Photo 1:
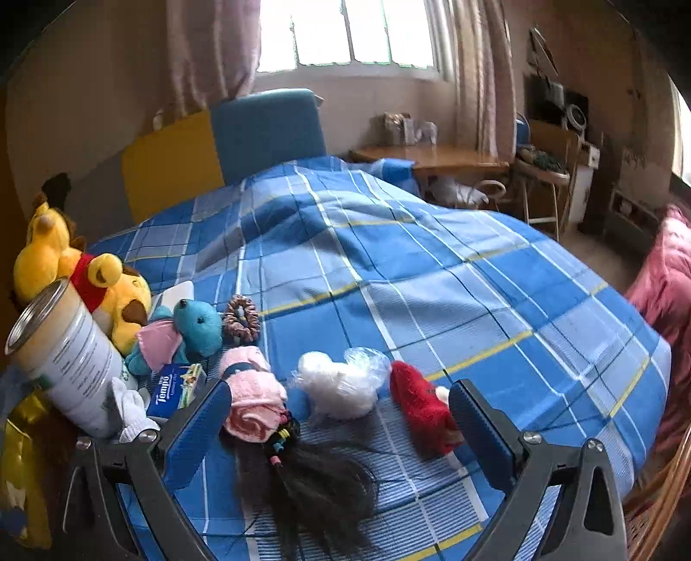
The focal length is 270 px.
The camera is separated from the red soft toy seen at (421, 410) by 7.6 inches.
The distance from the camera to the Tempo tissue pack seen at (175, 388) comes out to 9.1 inches.
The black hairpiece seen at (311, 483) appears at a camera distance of 6.2 inches.
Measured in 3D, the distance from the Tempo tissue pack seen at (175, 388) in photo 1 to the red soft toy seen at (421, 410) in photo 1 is 9.5 inches.
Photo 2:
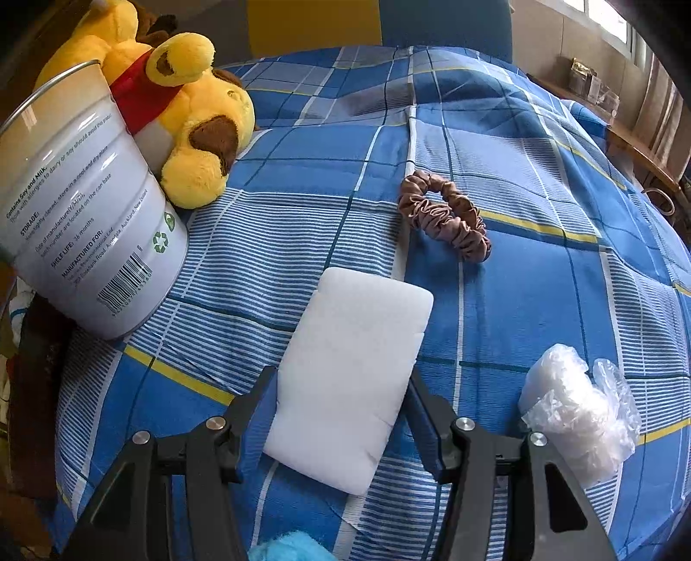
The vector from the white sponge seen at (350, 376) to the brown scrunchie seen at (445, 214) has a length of 4.0 inches.
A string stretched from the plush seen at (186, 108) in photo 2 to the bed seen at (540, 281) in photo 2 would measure 11.2 inches.
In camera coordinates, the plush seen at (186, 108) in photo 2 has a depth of 5.4 inches.
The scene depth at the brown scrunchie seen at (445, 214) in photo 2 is 5.4 inches.
